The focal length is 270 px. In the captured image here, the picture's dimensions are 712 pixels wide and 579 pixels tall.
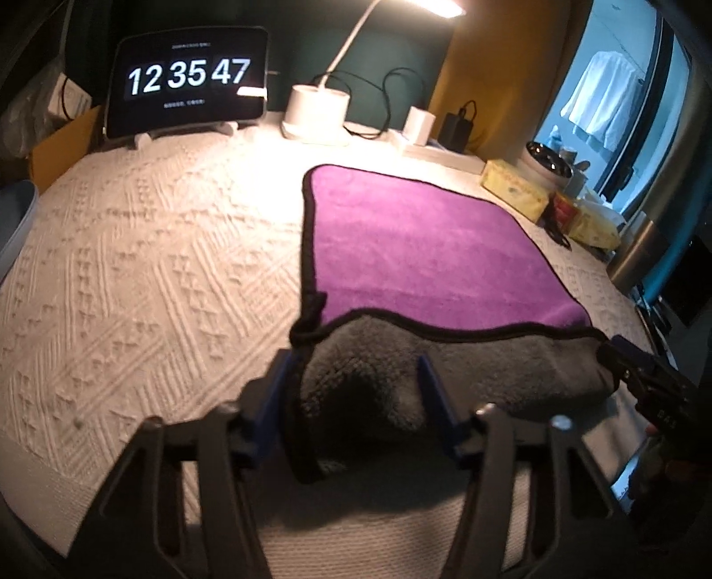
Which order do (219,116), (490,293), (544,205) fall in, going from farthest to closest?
(544,205)
(219,116)
(490,293)

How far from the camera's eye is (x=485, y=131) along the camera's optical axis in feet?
1.437

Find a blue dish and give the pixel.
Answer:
(14, 218)

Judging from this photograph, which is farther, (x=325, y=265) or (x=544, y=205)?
(x=544, y=205)

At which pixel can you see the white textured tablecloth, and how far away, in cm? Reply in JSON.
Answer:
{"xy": [147, 276], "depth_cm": 13.7}

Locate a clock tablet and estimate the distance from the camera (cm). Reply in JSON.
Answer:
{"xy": [189, 100], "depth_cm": 26.0}

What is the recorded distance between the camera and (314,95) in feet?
1.059

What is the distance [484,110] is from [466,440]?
561 millimetres

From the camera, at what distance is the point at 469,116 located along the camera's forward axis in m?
0.410

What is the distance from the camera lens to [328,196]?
24.2cm

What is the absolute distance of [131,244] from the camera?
0.147 m

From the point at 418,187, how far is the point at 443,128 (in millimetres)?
210

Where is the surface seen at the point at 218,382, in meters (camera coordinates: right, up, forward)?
(-0.065, -0.045, 0.114)

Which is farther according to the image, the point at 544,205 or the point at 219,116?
the point at 544,205

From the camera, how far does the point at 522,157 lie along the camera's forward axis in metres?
0.411

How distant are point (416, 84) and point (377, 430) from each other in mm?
502

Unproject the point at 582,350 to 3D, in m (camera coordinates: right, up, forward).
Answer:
(0.188, -0.052, 0.161)

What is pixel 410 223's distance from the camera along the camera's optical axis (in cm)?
24.7

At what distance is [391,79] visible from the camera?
0.359m
